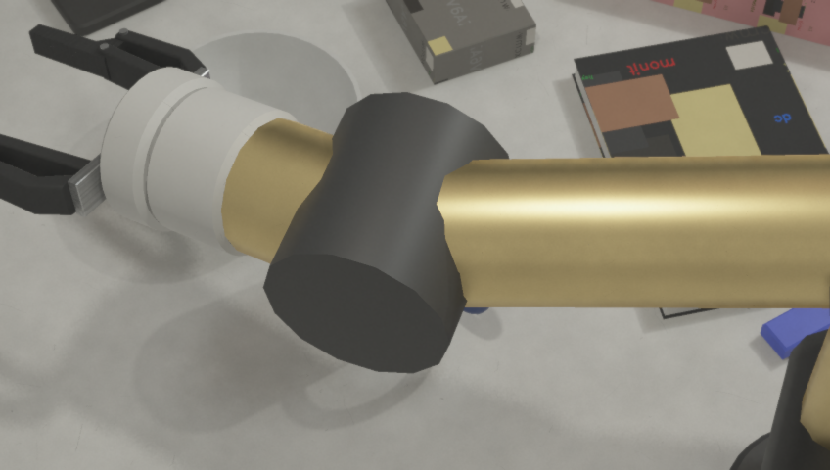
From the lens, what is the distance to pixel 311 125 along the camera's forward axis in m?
1.075

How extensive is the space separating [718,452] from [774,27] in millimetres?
336

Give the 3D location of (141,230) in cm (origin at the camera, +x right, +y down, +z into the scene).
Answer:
(-17.4, -0.3, 103.6)

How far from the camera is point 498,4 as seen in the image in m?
1.109

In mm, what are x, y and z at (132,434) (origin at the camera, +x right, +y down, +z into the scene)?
(-165, 116, 951)

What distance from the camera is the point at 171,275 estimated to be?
1.016 m

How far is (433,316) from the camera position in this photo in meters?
0.674

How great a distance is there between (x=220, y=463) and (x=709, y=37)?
444mm

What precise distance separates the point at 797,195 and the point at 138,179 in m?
0.294

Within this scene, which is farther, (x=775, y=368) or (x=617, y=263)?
(x=775, y=368)

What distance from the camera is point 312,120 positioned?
107.5 cm

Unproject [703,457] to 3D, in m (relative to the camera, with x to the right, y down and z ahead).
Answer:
(0.167, 0.129, 0.943)

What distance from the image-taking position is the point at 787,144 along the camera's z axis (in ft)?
3.464

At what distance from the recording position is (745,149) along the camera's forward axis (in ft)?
3.456

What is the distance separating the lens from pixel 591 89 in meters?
1.082

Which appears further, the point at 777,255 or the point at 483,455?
the point at 483,455

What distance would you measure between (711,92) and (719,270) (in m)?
0.437

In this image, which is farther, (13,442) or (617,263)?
(13,442)

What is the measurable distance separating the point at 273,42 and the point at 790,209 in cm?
49.3

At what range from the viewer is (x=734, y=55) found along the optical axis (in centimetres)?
110.0

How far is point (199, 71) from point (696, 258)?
0.278 m
